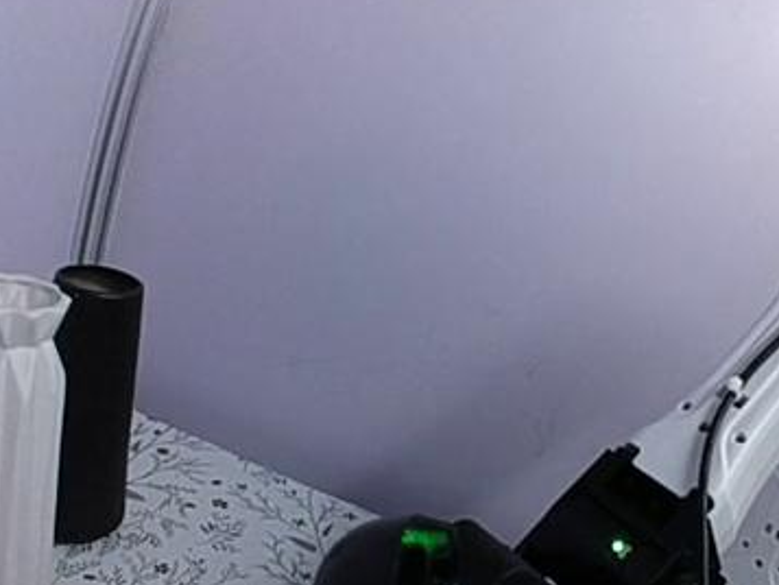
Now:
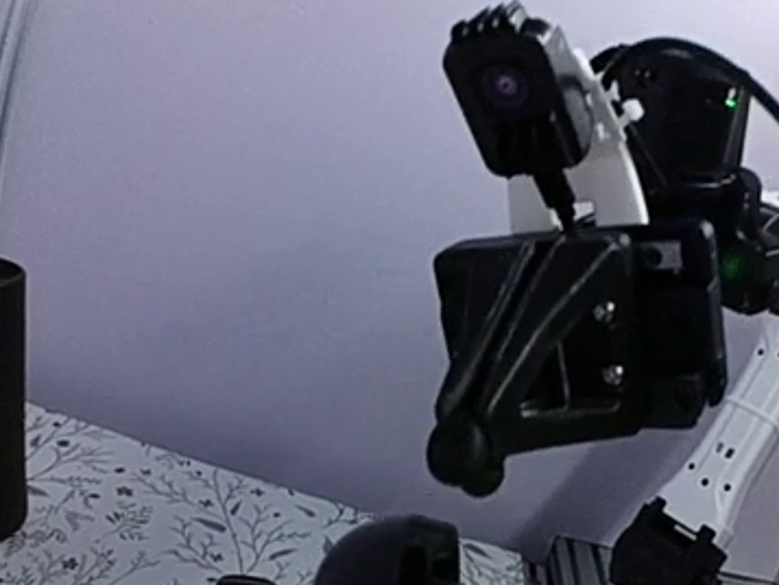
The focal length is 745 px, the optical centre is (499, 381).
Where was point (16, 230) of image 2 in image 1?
[132, 243]
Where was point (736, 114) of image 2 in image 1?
moved
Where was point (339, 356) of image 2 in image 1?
[441, 391]
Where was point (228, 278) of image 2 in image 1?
[337, 306]
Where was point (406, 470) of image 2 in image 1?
[498, 507]
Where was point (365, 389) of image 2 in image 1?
[464, 425]
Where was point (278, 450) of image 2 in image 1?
[373, 477]
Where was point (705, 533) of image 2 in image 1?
moved
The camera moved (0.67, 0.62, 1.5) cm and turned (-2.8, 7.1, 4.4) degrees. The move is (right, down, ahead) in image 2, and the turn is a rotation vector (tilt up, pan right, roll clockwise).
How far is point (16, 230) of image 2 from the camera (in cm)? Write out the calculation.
Match in image 1: (132, 243)
Lens distortion: too large to triangulate
Estimated depth ≈ 70.1 cm
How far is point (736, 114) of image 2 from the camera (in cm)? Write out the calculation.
Match in image 1: it moved, so can't triangulate
Estimated depth ≈ 30.1 cm
